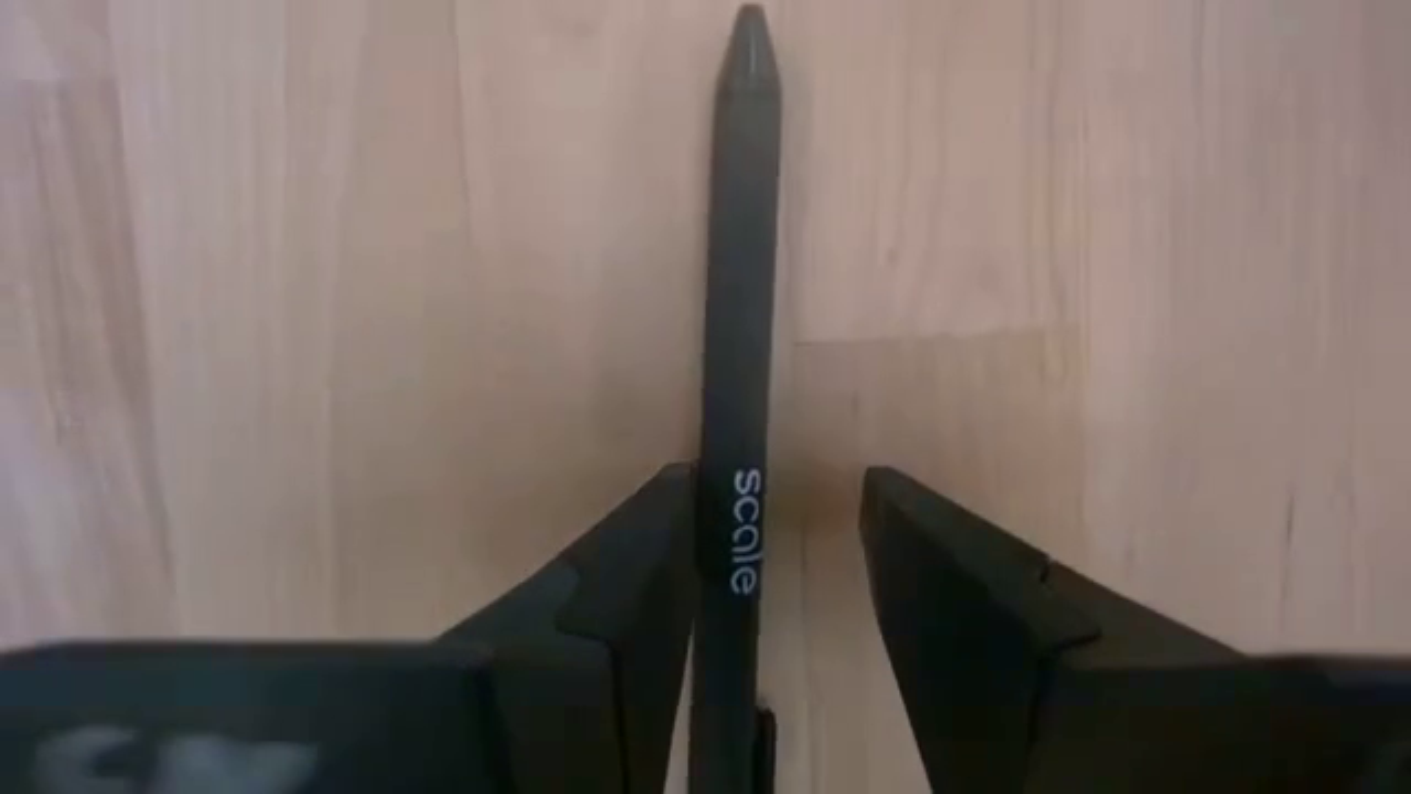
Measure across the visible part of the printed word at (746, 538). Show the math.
Actual size ≈ 1.7 cm
Endpoints: (746, 470), (746, 594)
Size in the image = 594 - 470 = 124 px
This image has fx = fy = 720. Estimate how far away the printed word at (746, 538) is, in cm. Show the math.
Distance from the camera = focal length · actual size / size in the image = 720 · 1.7 / 124 = 9.9 cm
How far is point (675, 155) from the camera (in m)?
0.09
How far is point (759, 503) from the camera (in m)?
0.09
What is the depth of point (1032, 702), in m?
0.06
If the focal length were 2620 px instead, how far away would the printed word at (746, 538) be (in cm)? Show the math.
Distance from the camera = focal length · actual size / size in the image = 2620 · 1.7 / 124 = 35.9 cm
